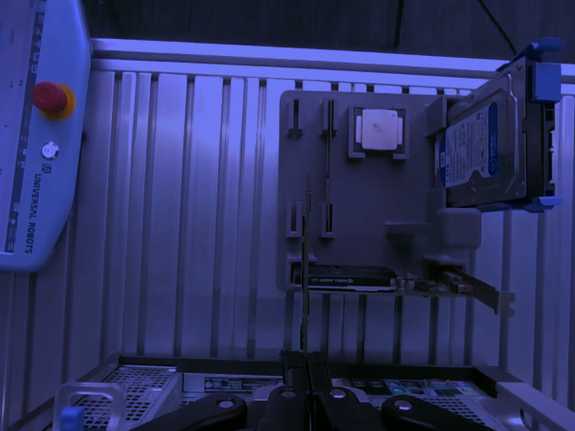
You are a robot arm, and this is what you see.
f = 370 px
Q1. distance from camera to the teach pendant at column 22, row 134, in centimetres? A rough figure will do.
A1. 37

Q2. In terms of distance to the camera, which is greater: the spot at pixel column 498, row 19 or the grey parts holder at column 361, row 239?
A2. spot at pixel column 498, row 19

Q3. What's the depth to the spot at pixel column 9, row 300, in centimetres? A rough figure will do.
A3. 39

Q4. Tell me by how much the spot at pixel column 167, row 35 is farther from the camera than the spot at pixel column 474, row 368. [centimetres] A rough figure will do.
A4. 87

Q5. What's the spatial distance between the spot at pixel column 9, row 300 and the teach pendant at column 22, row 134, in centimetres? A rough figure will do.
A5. 18

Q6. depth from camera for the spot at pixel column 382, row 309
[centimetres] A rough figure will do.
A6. 41

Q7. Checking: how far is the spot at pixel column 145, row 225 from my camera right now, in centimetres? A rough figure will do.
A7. 40

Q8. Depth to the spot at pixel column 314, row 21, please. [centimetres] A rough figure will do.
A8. 128

